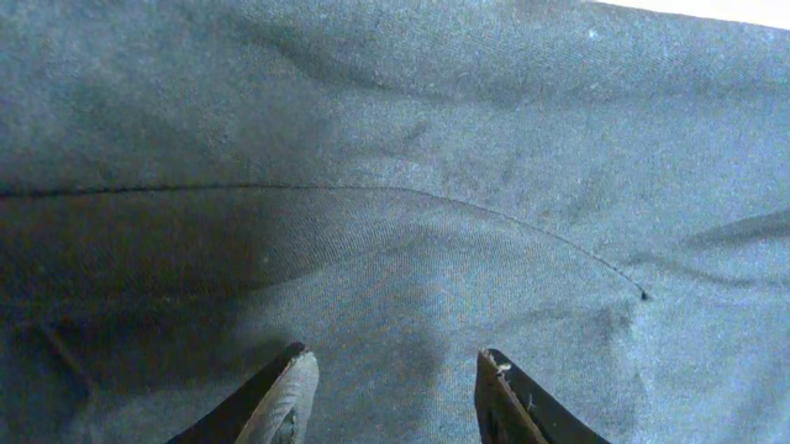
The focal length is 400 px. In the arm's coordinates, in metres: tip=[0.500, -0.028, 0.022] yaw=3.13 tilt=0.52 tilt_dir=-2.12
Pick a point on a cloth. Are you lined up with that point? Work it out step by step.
Cloth: at (404, 184)
Where the gripper would land: (370, 334)
Error right in the picture ~ 0.009 m
Error up in the picture ~ 0.044 m
Picture right, in the arm's axes = (cos(yaw), sin(yaw)) = (cos(3.13), sin(3.13)) = (-1.000, 0.012)
Picture up, in the arm's axes = (-sin(yaw), cos(yaw)) = (-0.012, -1.000)
Move = error right * picture right + error up * picture up = 0.009 * (-1.000, 0.012) + 0.044 * (-0.012, -1.000) = (-0.010, -0.044) m
Goal = tip + move = (0.500, -0.028) + (-0.010, -0.044) = (0.490, -0.072) m
Distance to move = sqrt((-0.010)**2 + (-0.044)**2) = 0.045 m
Lined up (within 0.02 m)? 0.045 >= 0.02, so no
